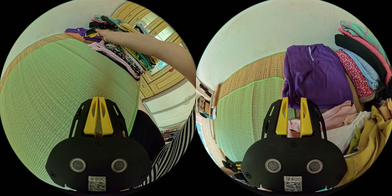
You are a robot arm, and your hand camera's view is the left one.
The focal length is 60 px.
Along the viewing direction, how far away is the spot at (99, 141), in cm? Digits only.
4.9

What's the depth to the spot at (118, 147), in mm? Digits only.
42

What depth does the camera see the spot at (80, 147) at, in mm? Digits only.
42

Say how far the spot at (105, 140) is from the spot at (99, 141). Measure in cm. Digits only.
0.6

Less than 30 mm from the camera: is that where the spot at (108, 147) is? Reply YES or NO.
NO.

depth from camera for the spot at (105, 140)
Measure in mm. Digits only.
49

